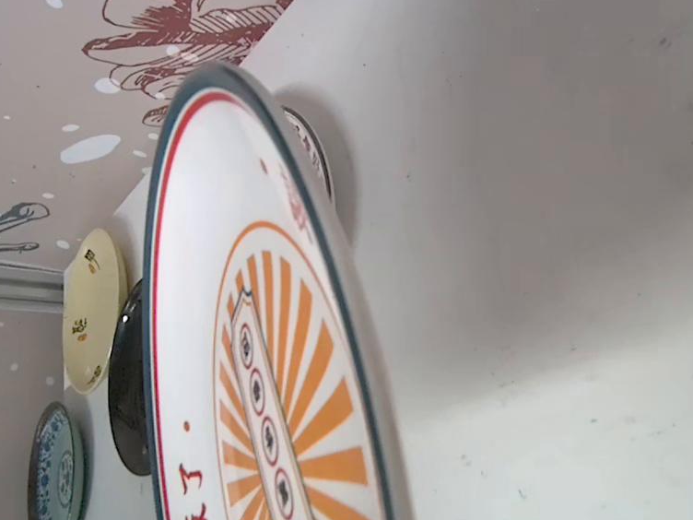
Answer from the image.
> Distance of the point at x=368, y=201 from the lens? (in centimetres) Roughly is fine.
approximately 35 cm
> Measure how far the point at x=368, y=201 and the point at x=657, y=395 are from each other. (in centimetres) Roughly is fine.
approximately 19 cm
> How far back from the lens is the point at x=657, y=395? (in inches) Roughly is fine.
approximately 8 in
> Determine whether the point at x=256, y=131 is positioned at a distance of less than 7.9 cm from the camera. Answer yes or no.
no
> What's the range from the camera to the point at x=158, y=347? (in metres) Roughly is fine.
approximately 0.22 m
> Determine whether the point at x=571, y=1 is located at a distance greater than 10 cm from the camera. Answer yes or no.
yes
